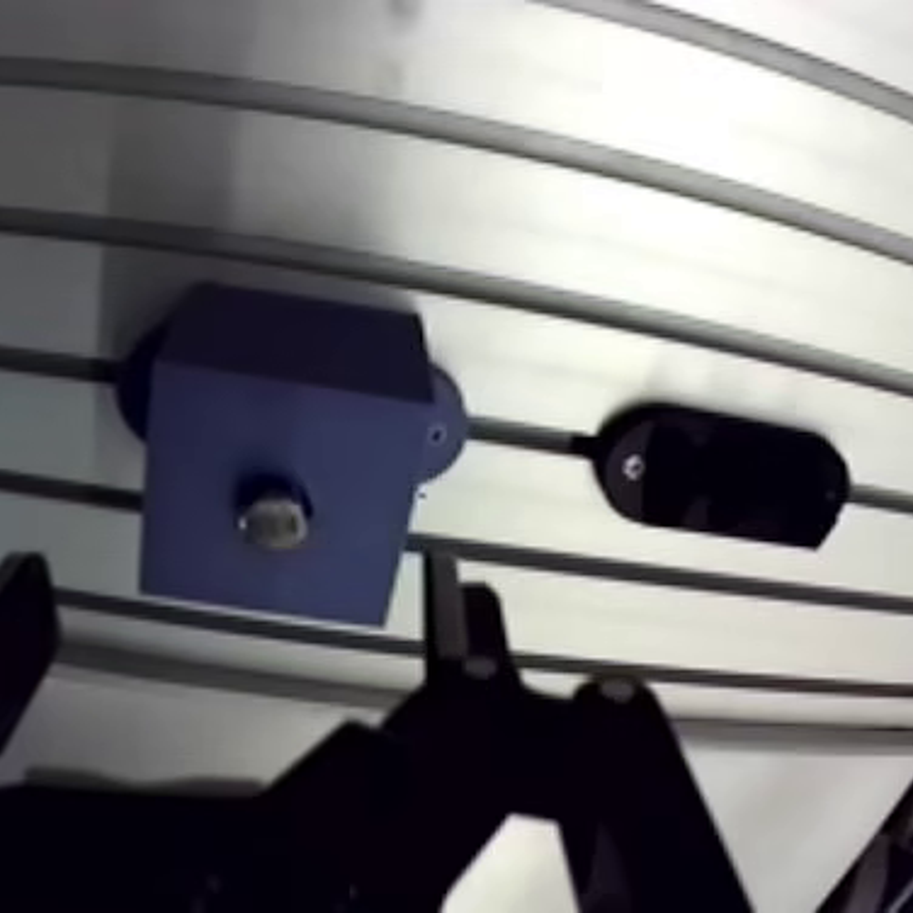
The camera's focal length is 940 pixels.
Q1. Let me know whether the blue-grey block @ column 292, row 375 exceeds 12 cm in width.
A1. no

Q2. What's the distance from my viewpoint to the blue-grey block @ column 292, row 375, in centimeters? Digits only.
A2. 24.1

